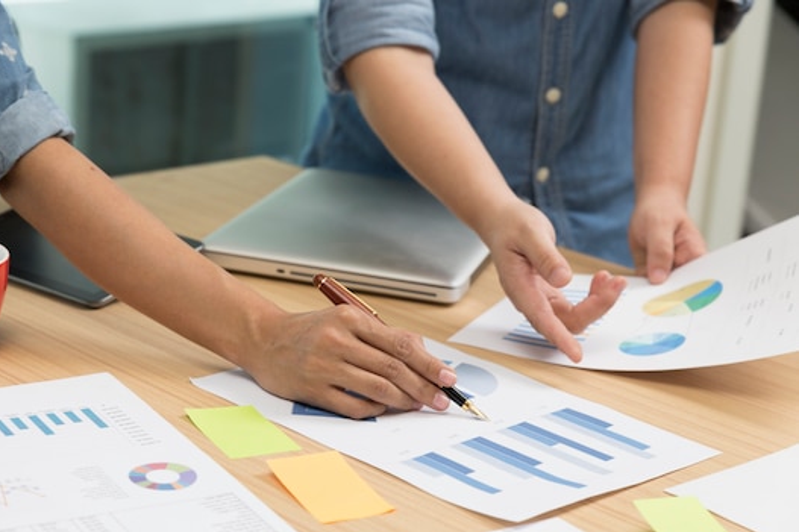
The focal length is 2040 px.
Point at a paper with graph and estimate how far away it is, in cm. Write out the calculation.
Position in the image: (493, 453)
Opposite edges: (193, 381), (711, 453)
Apparent span = √((711 - 193)² + (453 - 381)²) = 523 px
Real span ≈ 31.7 cm
Distance = focal length · real span / apparent span = 2040 · 31.7 / 523 = 123.6 cm
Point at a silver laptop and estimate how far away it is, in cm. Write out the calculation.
Position in the image: (352, 238)
Opposite edges: (209, 235), (485, 250)
Apparent span = √((485 - 209)² + (250 - 235)²) = 276 px
Real span ≈ 20.8 cm
Distance = focal length · real span / apparent span = 2040 · 20.8 / 276 = 153.7 cm
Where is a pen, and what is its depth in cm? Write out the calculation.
Position in the image: (354, 300)
Opposite edges: (316, 275), (488, 420)
Apparent span = √((488 - 316)² + (420 - 275)²) = 225 px
Real span ≈ 14.9 cm
Distance = focal length · real span / apparent span = 2040 · 14.9 / 225 = 135.1 cm
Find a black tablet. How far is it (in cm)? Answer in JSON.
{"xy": [40, 261], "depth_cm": 146.7}
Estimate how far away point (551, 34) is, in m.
1.673
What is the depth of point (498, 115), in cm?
171.9
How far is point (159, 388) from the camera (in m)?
1.280
